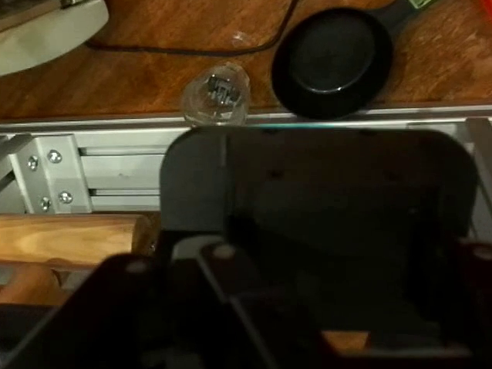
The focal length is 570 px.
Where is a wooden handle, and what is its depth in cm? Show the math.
Pixel: (61, 241)
Edges: (63, 215), (63, 267)
Size in the image = 267 - 215 = 52 px
Actual size ≈ 3.4 cm
Distance from the camera = focal length × actual size / size in the image = 570 × 3.4 / 52 = 37.3 cm
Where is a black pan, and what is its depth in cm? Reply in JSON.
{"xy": [331, 63], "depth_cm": 44.7}
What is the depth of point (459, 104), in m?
0.43
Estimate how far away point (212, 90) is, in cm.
44.4
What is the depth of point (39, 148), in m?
0.48
